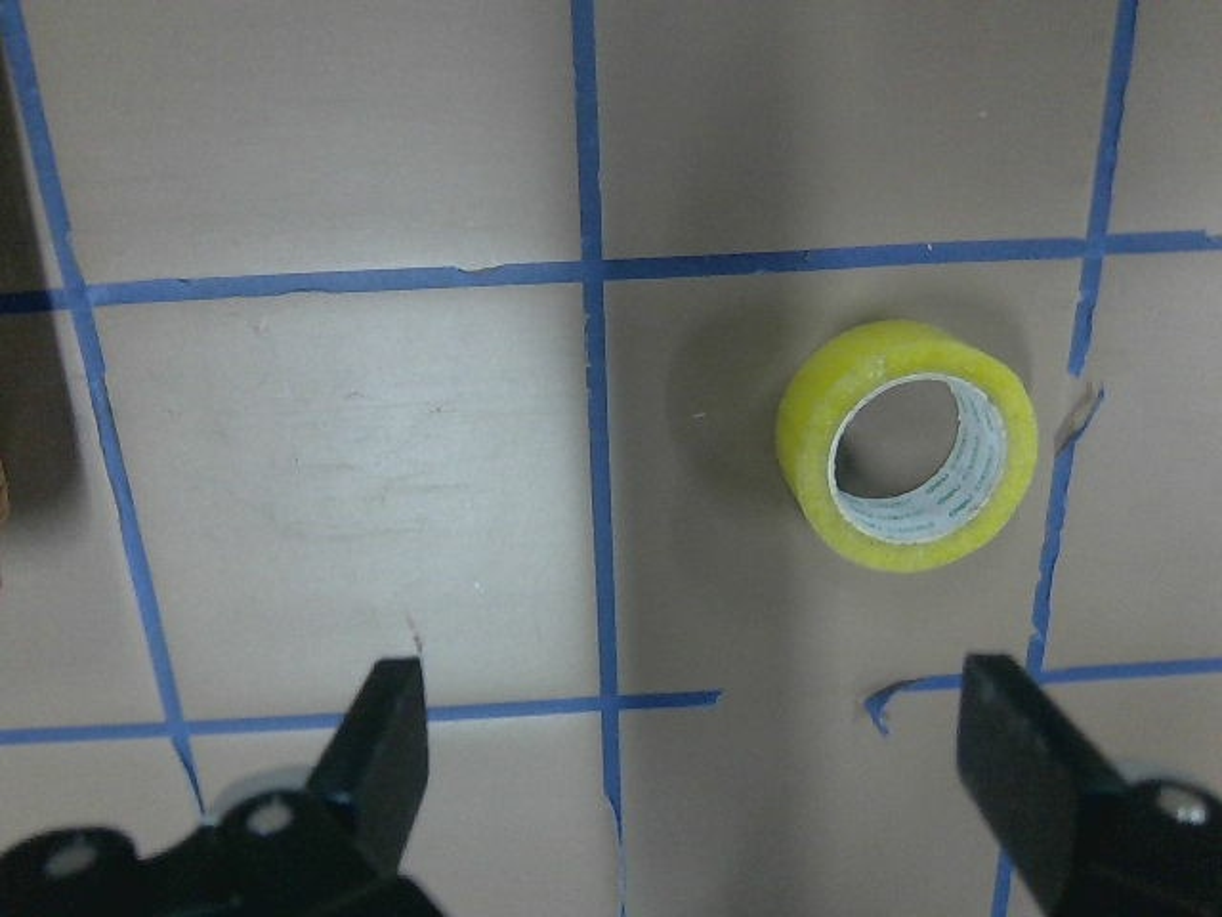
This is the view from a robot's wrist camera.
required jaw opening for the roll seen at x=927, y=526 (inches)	4.7
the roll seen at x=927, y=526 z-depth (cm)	42.7
